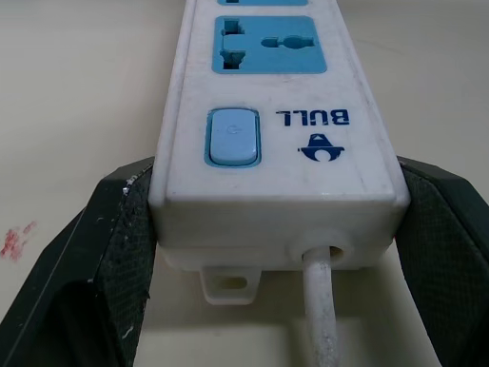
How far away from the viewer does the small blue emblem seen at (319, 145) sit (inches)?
3.4 inches
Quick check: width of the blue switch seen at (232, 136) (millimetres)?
12 millimetres
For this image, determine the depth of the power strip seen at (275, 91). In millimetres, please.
100 millimetres
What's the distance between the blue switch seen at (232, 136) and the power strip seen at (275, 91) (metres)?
0.021 metres
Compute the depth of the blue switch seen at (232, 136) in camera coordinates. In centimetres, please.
8.7 centimetres
